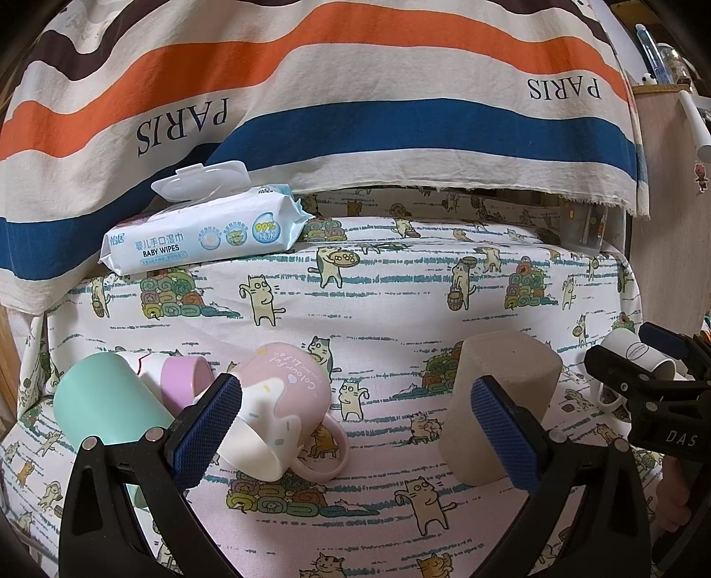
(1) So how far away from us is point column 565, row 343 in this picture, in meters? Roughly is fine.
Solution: It's roughly 0.31 m from the lens.
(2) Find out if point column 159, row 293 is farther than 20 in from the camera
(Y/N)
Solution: N.
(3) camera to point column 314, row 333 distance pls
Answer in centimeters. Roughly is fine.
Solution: Looks like 26 cm.
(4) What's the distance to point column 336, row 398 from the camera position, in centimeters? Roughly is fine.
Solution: The depth is 27 cm.
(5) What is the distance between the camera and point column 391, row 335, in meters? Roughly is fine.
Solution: Around 0.27 m.
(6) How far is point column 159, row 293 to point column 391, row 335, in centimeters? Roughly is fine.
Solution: Best guess: 24 cm.
